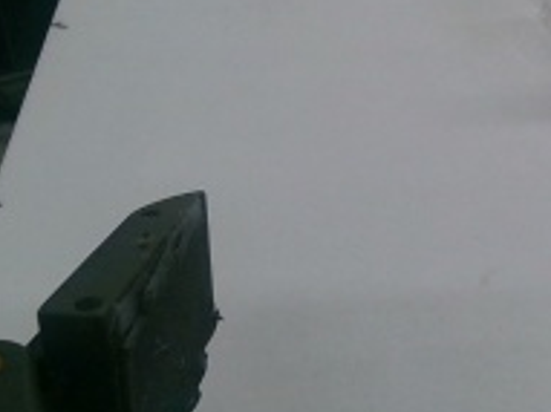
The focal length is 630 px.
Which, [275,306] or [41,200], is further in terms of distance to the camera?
[41,200]

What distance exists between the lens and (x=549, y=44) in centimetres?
29.9

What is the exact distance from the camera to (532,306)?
0.179m

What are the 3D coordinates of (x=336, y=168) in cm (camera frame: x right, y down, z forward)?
(2.3, -1.4, 22.8)

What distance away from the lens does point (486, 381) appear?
0.161 m

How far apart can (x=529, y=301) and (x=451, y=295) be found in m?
0.024

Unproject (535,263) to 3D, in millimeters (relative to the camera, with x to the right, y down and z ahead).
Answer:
(83, 18, 192)

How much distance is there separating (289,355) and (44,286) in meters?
0.075

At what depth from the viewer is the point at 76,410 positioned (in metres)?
0.072

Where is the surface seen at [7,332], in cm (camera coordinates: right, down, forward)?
(-7.2, 3.5, 17.9)

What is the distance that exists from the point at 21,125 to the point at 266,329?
0.443 feet

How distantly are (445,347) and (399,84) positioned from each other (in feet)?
0.448

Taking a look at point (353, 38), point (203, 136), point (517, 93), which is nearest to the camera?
point (203, 136)

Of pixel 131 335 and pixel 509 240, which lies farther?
pixel 509 240

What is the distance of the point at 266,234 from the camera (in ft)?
0.669

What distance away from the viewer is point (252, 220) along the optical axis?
0.209 m

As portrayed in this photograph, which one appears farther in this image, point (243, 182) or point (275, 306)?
point (243, 182)

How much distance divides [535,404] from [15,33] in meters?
1.402

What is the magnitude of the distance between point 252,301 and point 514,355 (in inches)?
3.00

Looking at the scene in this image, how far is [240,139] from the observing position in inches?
9.50

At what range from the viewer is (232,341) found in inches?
6.84

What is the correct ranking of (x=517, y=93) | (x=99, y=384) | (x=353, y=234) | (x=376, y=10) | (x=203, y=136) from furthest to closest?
(x=376, y=10), (x=517, y=93), (x=203, y=136), (x=353, y=234), (x=99, y=384)

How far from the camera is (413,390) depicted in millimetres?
160
